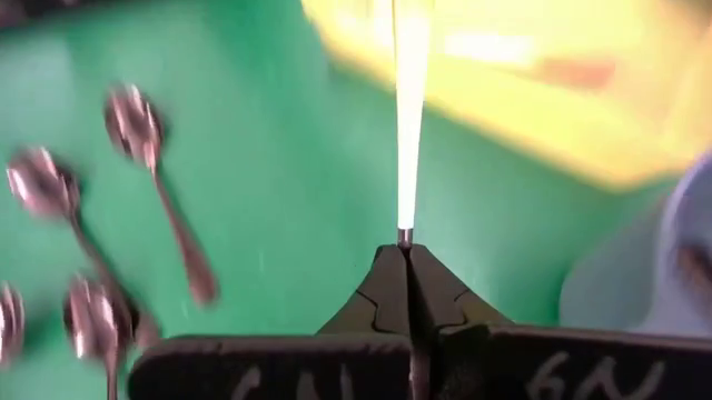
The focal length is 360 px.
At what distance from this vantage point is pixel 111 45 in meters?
0.306

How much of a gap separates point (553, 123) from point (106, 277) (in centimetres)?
31.1

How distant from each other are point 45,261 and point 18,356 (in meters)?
0.060

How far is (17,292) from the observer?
0.787ft

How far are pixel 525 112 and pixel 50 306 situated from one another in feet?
1.107

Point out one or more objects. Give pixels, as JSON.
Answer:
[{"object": "held spoon", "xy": [403, 133]}]

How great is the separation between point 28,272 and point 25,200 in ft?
0.166

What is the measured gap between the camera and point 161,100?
0.926 feet

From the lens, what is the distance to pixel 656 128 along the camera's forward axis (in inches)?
9.28

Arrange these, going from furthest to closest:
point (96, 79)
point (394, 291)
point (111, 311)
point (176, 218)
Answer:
point (96, 79)
point (176, 218)
point (111, 311)
point (394, 291)

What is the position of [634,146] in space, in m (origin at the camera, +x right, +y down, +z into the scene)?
(0.173, -0.036, 0.226)

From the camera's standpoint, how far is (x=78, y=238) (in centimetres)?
25.0

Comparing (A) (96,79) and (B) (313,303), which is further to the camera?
(A) (96,79)

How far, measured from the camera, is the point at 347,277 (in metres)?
0.225

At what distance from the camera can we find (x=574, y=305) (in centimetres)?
20.4

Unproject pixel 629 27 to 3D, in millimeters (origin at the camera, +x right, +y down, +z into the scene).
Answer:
(197, -128, 262)

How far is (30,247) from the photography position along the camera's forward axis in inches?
9.98

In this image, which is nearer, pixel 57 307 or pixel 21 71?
pixel 57 307
